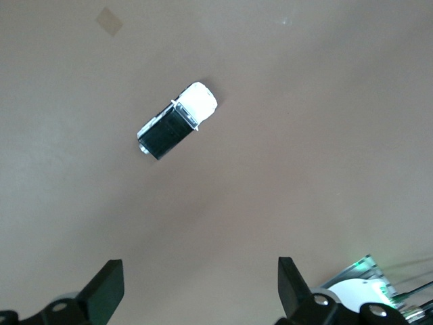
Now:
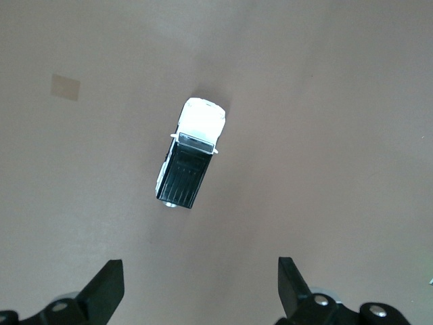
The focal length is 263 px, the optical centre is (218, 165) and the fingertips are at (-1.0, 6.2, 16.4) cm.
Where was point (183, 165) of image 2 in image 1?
[169, 126]
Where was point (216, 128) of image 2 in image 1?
[205, 113]
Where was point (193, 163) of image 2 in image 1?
[177, 128]
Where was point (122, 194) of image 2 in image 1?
[108, 124]
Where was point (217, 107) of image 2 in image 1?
[213, 99]
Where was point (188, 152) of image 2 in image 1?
[177, 119]
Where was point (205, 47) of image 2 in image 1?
[226, 52]
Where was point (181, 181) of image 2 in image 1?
[162, 137]
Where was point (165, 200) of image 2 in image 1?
[143, 144]
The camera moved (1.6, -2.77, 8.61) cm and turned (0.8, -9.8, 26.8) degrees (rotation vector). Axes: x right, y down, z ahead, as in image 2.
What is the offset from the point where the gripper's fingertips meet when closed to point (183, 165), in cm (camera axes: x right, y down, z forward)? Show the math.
Match in image 1: (169, 126)
Lens distortion: small
With the camera's turn undone = (169, 126) rotated by (-0.8, 9.8, -26.8) degrees = (202, 146)
Shift in x = 202 − 183 = 19 px
Pixels from centre = 202 − 218 = -16 px
Depth = (focal length × move right − pixels from centre × move ahead) ÷ shift = (263 × 1.6 − (-16) × 8.61) ÷ 19 = (420.8 − (-137.76)) ÷ 19 = 558.56 ÷ 19 = 29.4 cm
Right of the camera = (x − centre x) × depth ÷ focal length = (183 − 218) × 29.4 ÷ 263 = -3.9 cm
Down from the camera = (y − centre y) × depth ÷ focal length = (165 − 165) × 29.4 ÷ 263 = 0.0 cm
Offset = (right, down, depth) − fingertips = (-3.9, 0.0, 29.4) − (-1.0, 6.2, 16.4) = (-2.9, -6.2, 13.0) cm
Between the fingers? no
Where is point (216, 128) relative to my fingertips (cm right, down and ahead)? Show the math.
Match in image 1: (205, 113)
Lens distortion: small
With the camera's turn undone = (205, 113) rotated by (-0.8, 9.8, -26.8) degrees = (227, 118)
Shift in x = 227 − 216 = 11 px
Pixels from centre = 227 − 218 = 9 px
Depth = (focal length × move right − pixels from centre × move ahead) ÷ shift = (263 × 1.6 − 9 × 8.61) ÷ 11 = (420.8 − 77.49) ÷ 11 = 343.31 ÷ 11 = 31.2 cm
Right of the camera = (x − centre x) × depth ÷ focal length = (216 − 218) × 31.2 ÷ 263 = -0.2 cm
Down from the camera = (y − centre y) × depth ÷ focal length = (128 − 165) × 31.2 ÷ 263 = -4.4 cm
Offset = (right, down, depth) − fingertips = (-0.2, -4.4, 31.2) − (-1.0, 6.2, 16.4) = (0.8, -10.6, 14.8) cm
Between the fingers? no
